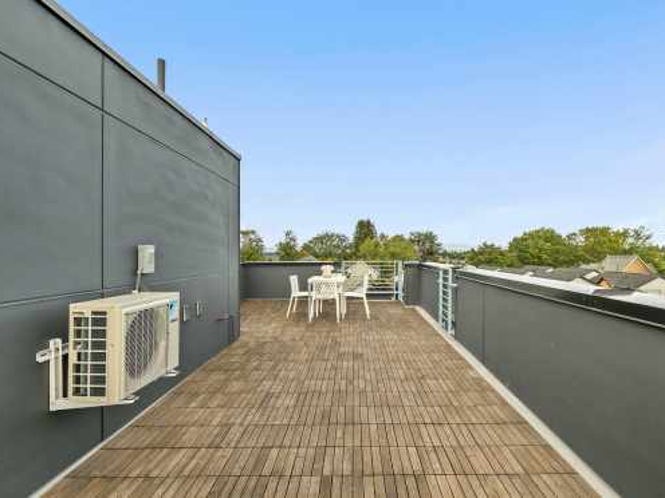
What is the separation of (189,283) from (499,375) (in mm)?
2897

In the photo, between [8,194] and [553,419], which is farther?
[553,419]

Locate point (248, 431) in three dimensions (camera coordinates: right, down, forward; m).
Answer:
(-0.53, 1.18, 2.20)

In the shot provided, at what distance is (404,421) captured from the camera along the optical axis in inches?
88.7

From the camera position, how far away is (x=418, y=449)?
1.94 metres

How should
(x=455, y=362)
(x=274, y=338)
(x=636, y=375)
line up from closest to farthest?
1. (x=636, y=375)
2. (x=455, y=362)
3. (x=274, y=338)

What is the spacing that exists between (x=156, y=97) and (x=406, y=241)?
54815mm

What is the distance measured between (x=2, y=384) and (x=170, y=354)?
77 cm

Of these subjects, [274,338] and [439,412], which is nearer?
[439,412]

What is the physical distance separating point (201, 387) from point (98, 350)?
1.36 metres

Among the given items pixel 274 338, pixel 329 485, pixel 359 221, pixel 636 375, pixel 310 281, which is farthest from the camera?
pixel 359 221

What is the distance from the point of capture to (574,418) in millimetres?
1800

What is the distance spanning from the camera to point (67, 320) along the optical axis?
1874mm

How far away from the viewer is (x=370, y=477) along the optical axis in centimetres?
171

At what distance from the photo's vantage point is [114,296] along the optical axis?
2.20 metres

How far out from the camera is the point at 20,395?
1.64m

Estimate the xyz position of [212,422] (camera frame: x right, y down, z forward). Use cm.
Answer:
(-81, 118, 234)

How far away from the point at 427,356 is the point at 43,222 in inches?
132

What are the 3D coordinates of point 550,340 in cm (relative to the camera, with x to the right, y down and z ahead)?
(139, 59, 206)

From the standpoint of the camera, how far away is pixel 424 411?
238cm

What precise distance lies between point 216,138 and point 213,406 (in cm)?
271

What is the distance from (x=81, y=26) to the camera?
6.48 feet
